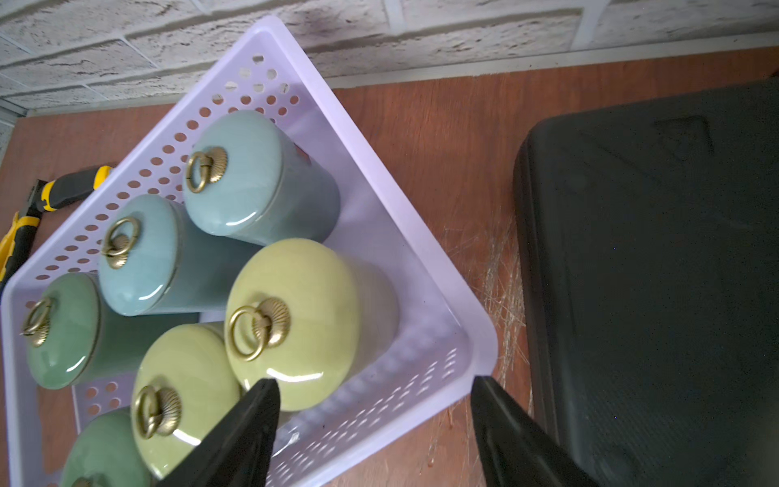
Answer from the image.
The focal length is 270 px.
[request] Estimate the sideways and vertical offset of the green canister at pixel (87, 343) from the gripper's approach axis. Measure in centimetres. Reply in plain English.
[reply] The in-plane displacement from the gripper axis to the green canister at pixel (87, 343) amounts to 21.3 cm to the left and 6.5 cm down.
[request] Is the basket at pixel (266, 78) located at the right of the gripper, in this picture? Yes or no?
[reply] No
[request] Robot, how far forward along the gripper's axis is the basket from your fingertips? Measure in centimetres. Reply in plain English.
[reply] Looking down the gripper's axis, the fingertips are behind the basket by 20.2 cm.
